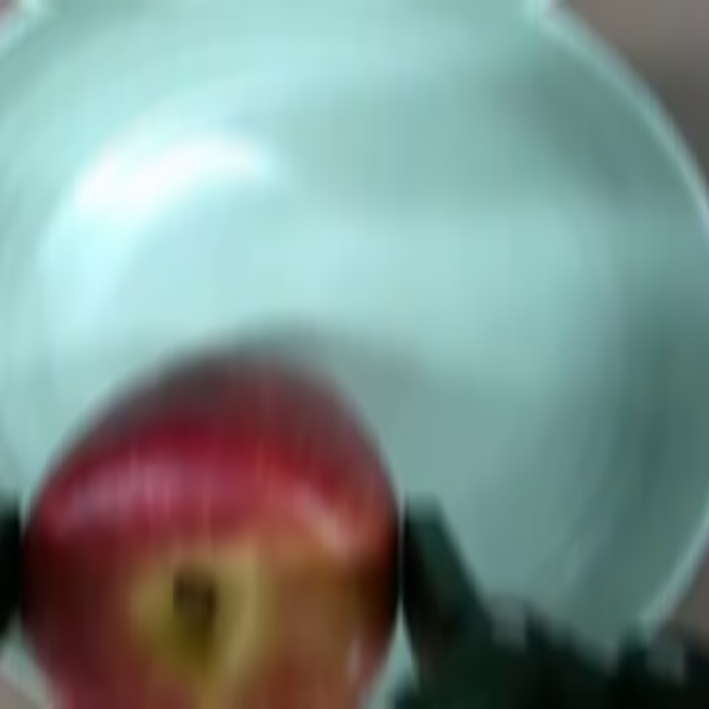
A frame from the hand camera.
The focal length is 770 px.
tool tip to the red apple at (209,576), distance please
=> approximately 3.2 cm
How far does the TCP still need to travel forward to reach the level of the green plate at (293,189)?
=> approximately 3.7 cm
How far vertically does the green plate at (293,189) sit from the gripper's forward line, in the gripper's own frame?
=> up 6.8 cm
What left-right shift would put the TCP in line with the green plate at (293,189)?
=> right 1.7 cm
